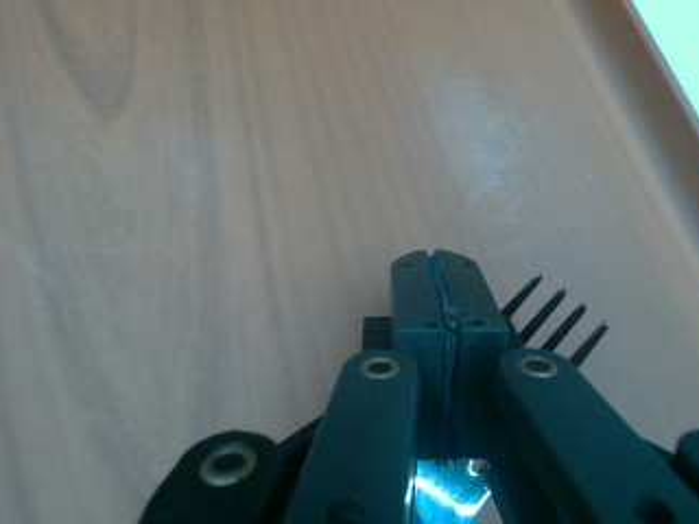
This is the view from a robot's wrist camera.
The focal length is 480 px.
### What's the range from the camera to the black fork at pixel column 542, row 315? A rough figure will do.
11 cm from the camera.

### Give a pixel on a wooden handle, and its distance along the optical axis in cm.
I can't tell, because I don't see any wooden handle.

